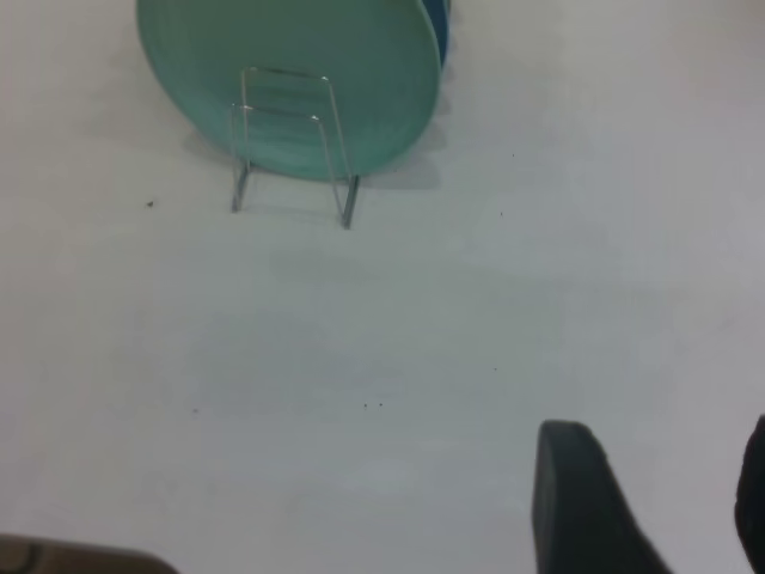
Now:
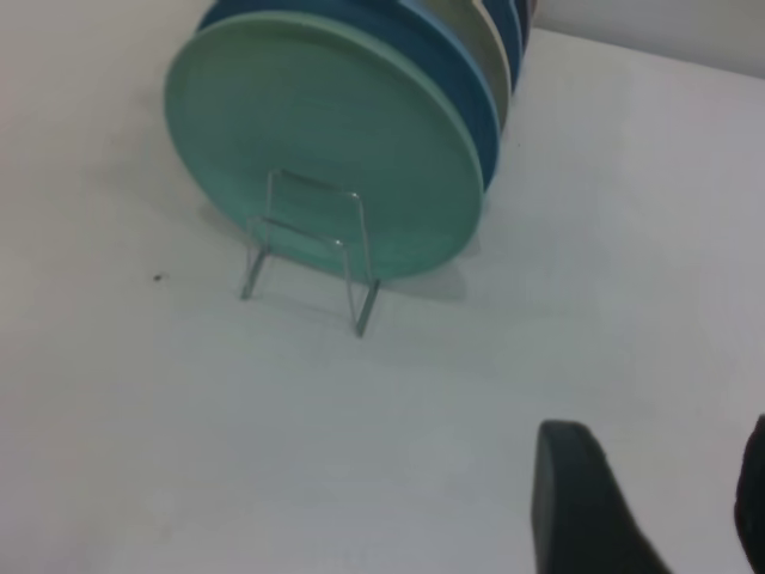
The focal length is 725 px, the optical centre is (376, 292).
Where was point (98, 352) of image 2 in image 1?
[106, 271]
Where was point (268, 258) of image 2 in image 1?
[252, 175]
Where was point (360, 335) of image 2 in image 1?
[347, 227]
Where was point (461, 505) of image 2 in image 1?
[461, 353]
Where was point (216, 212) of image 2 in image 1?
[198, 142]
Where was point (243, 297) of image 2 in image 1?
[233, 209]
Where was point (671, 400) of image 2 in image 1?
[638, 243]
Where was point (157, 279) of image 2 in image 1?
[151, 204]
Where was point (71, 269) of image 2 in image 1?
[70, 206]
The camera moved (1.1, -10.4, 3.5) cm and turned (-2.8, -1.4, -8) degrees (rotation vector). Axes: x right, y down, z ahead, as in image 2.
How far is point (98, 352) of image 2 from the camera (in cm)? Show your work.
In image 1: (106, 271)
Lens distortion: small
Corrected for the turn = (106, 271) rotated by (2.8, 1.4, 8) degrees = (133, 200)
Shift in y = 200 - 352 = -152 px
Pixels from centre = 200 - 292 = -92 px
Depth = (focal length * move down - pixels from centre * move ahead) / shift = (725 * (-10.4) - (-92) * 3.5) / (-152) = (-7540 - (-322)) / (-152) = -7218 / (-152) = 47.5 cm
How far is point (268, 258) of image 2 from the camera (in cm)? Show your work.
In image 1: (252, 175)
Lens distortion: small
Corrected for the turn = (252, 175) rotated by (2.8, 1.4, 8) degrees = (289, 124)
Shift in y = 124 - 258 = -134 px
Pixels from centre = 124 - 292 = -168 px
Depth = (focal length * move down - pixels from centre * move ahead) / shift = (725 * (-10.4) - (-168) * 3.5) / (-134) = (-7540 - (-588)) / (-134) = -6952 / (-134) = 51.9 cm
